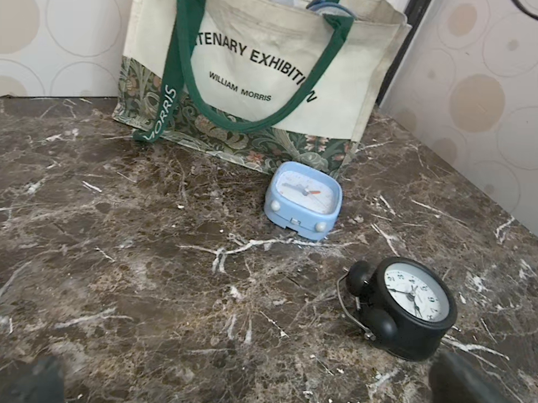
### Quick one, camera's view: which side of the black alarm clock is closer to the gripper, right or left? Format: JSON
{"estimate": "left"}

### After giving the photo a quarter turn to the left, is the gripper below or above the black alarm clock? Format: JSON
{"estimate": "below"}

